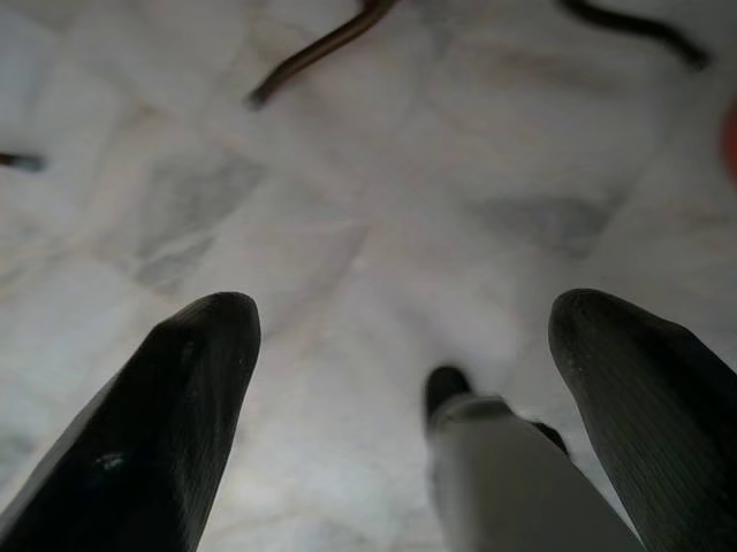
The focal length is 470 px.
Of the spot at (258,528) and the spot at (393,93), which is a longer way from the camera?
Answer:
spot at (393,93)
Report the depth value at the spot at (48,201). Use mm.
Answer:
817
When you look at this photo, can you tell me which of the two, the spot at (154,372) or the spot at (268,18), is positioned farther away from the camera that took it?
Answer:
spot at (268,18)
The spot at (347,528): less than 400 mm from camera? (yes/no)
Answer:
No
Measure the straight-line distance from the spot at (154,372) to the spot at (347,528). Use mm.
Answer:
677
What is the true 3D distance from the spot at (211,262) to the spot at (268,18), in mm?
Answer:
444
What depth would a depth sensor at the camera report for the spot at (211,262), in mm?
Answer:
715
